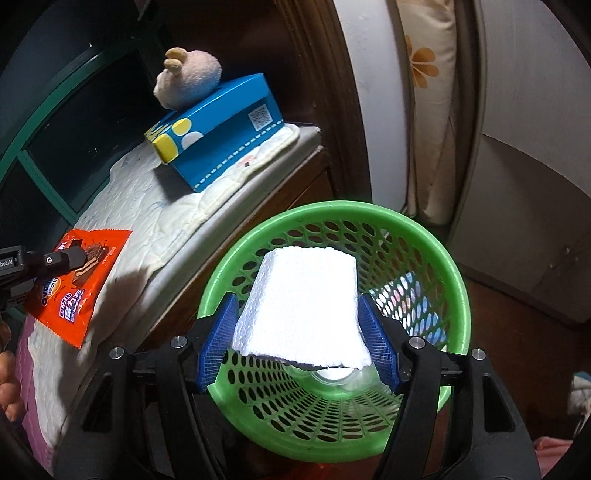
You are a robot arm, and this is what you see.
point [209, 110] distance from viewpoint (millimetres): 210
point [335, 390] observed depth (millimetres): 333
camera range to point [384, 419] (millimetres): 157
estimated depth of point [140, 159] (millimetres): 545
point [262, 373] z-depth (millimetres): 266
